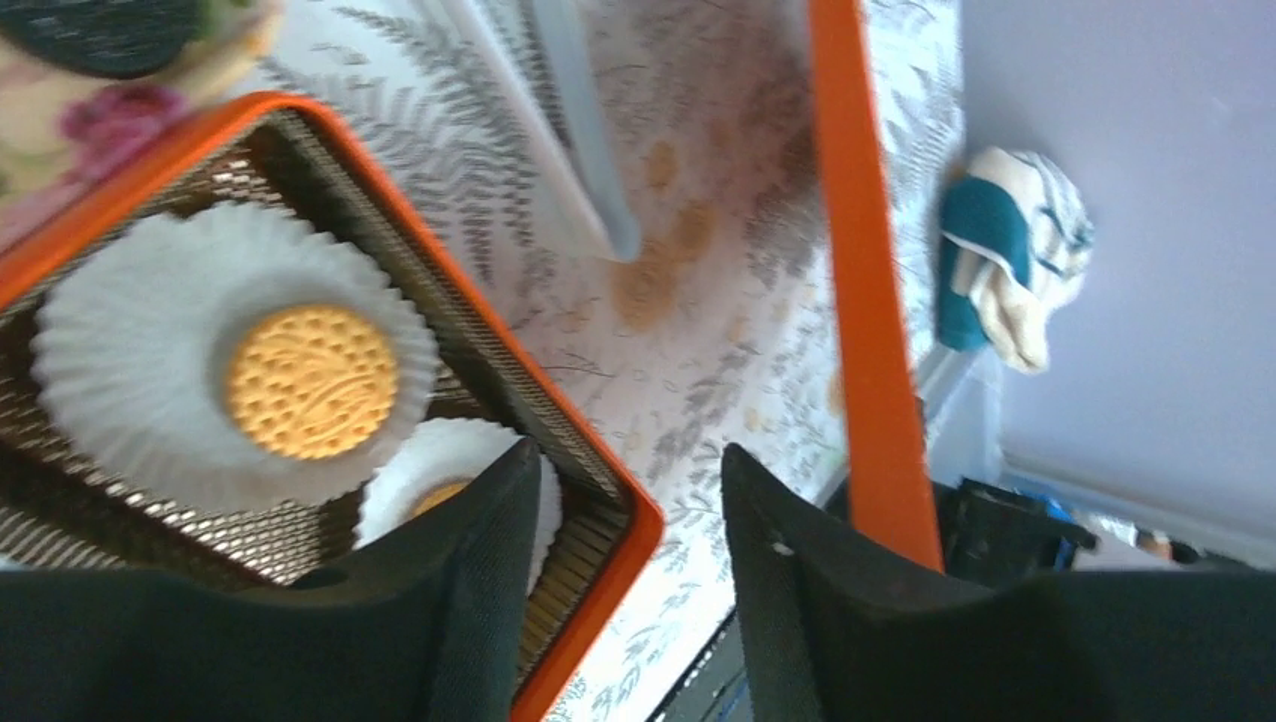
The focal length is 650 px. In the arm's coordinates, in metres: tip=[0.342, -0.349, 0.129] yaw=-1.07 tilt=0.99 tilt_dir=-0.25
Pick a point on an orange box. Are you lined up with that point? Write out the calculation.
Orange box: pixel (640, 527)
Going straight down, the gripper lands at: (422, 378)
Offset right in the image ≈ 0.073 m
Offset up in the image ≈ -0.069 m
Image right, in the arm's axes = (cos(yaw), sin(yaw)) = (cos(-1.07), sin(-1.07)) = (0.480, -0.877)
Image up, in the arm's axes = (-sin(yaw), cos(yaw)) = (0.877, 0.480)
Move = offset right · image right + offset up · image up = 0.073 · (0.480, -0.877) + (-0.069) · (0.877, 0.480) = (-0.025, -0.097) m
Goal = tip + move = (0.342, -0.349) + (-0.025, -0.097) = (0.317, -0.446) m
Length of the move = √((-0.025)² + (-0.097)²) = 0.100 m
Lined up (within 0.02 m)? 0.100 ≥ 0.02, so no
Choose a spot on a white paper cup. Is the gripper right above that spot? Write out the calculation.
White paper cup: pixel (136, 361)
Going straight down, the gripper lands at: (422, 378)
Offset right in the image ≈ -0.074 m
Offset up in the image ≈ 0.014 m
Image right, in the arm's axes = (cos(yaw), sin(yaw)) = (cos(-1.07), sin(-1.07)) = (0.480, -0.877)
Image up, in the arm's axes = (-sin(yaw), cos(yaw)) = (0.877, 0.480)
Move = offset right · image right + offset up · image up = -0.074 · (0.480, -0.877) + 0.014 · (0.877, 0.480) = (-0.023, 0.072) m
Goal = tip + move = (0.342, -0.349) + (-0.023, 0.072) = (0.319, -0.277) m
Length of the move = √((-0.023)² + 0.072²) = 0.076 m
Lined up (within 0.02 m)? 0.076 ≥ 0.02, so no
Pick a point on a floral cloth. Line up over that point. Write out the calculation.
Floral cloth: pixel (707, 301)
Going straight down, the gripper lands at: (422, 378)
Offset right in the image ≈ 0.171 m
Offset up in the image ≈ 0.010 m
Image right, in the arm's axes = (cos(yaw), sin(yaw)) = (cos(-1.07), sin(-1.07)) = (0.480, -0.877)
Image up, in the arm's axes = (-sin(yaw), cos(yaw)) = (0.877, 0.480)
Move = offset right · image right + offset up · image up = 0.171 · (0.480, -0.877) + 0.010 · (0.877, 0.480) = (0.091, -0.145) m
Goal = tip + move = (0.342, -0.349) + (0.091, -0.145) = (0.433, -0.494) m
Length of the move = √(0.091² + (-0.145)²) = 0.171 m
Lined up before moving (within 0.02 m)? 0.171 ≥ 0.02, so no
